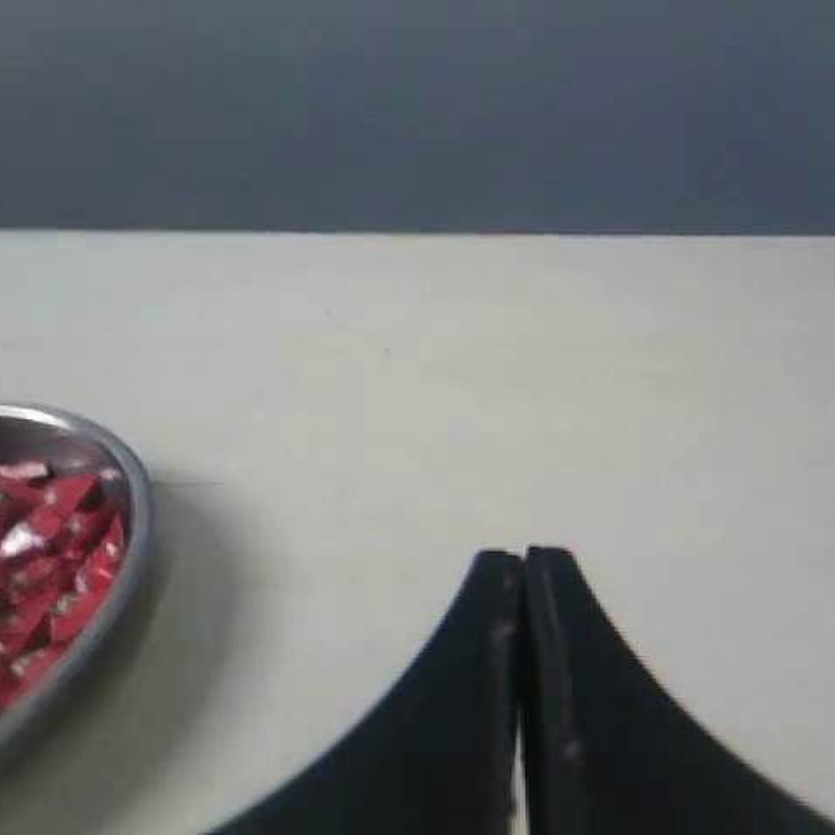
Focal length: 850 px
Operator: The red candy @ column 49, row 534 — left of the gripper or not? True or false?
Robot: True.
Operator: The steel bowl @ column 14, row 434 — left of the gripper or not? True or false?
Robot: True.
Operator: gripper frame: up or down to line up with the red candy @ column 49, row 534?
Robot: Move down.
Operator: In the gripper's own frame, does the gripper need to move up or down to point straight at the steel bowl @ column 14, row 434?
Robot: Move the gripper down.
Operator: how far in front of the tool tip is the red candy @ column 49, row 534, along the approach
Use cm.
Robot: Roughly 22.1 cm ahead of the tips.
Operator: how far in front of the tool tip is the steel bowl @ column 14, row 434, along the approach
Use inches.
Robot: Around 11.0 in forward.
